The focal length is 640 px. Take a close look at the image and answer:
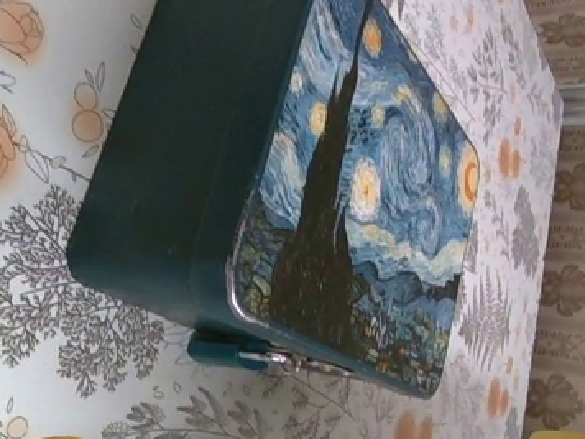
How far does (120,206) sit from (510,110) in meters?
0.52

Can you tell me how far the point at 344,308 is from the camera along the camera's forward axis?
22.3 centimetres

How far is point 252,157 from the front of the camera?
0.601ft

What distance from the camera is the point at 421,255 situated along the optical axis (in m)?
0.28

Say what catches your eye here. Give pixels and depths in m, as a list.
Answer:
- box (260, 161): 0.183 m
- padlock (239, 351): 0.253 m

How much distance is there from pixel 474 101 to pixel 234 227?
1.384ft

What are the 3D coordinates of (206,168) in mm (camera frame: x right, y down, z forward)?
(-26, -15, 192)

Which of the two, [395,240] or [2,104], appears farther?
[395,240]

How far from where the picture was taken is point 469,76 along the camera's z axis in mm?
537

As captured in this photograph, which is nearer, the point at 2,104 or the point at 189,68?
the point at 2,104

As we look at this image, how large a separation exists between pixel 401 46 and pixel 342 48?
0.146 ft

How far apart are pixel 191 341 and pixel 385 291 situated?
3.29 inches

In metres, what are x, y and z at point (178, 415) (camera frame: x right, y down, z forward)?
(-0.047, 0.081, 0.264)

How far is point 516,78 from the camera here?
2.146 feet

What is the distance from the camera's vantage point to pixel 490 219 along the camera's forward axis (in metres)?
0.60

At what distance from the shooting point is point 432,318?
293 mm

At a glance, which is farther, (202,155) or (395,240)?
(395,240)

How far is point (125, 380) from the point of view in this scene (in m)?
0.24
